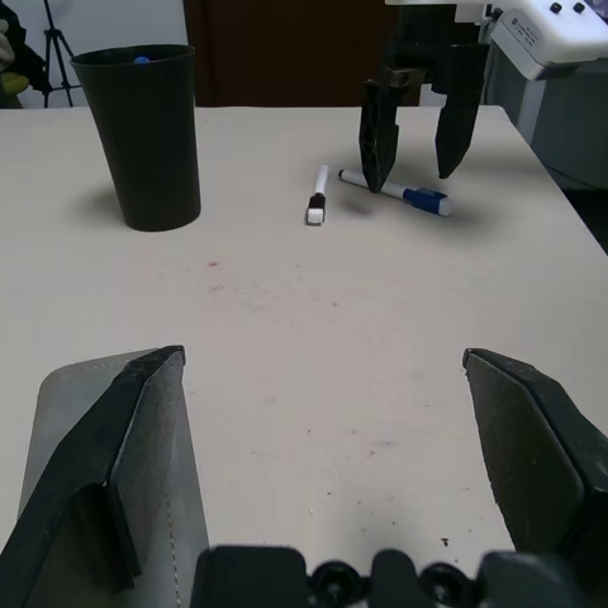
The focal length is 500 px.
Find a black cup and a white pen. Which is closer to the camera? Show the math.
Black cup: at (142, 101), depth ≈ 30.3 cm
White pen: at (423, 199), depth ≈ 36.4 cm
Compare the depths: 30.3 < 36.4
Closer to the camera: black cup
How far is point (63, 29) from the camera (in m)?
2.00
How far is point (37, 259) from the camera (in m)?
0.34
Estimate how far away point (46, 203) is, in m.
0.42
